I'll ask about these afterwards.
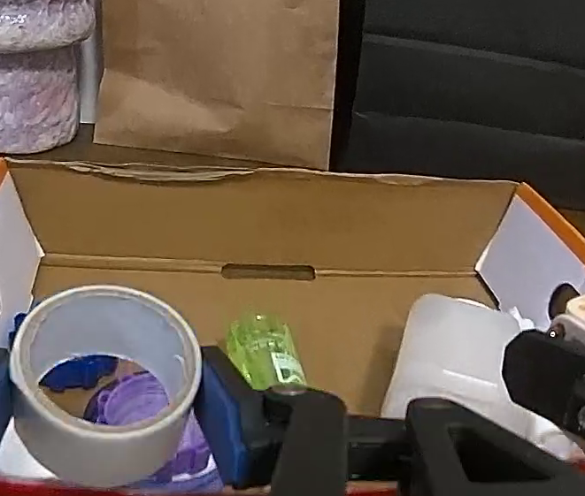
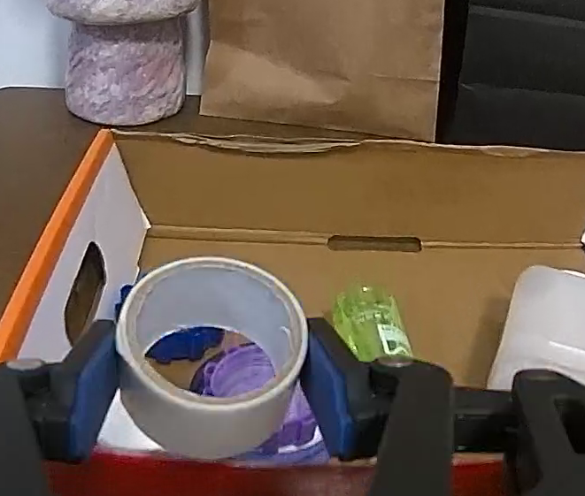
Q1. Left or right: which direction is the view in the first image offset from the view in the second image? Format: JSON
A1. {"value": "right"}

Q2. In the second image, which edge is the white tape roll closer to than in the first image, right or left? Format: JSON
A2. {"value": "right"}

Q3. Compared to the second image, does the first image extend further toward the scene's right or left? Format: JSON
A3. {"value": "right"}

